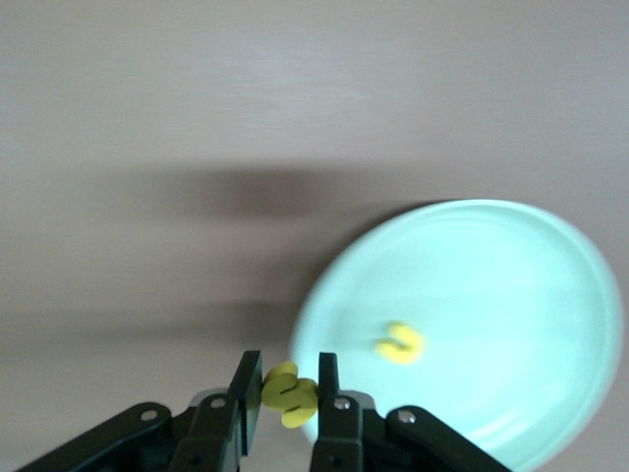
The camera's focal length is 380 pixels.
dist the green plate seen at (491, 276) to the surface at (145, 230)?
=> approx. 8.3 in
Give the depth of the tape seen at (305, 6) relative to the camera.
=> not in this picture
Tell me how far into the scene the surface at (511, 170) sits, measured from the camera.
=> approx. 8.9 in
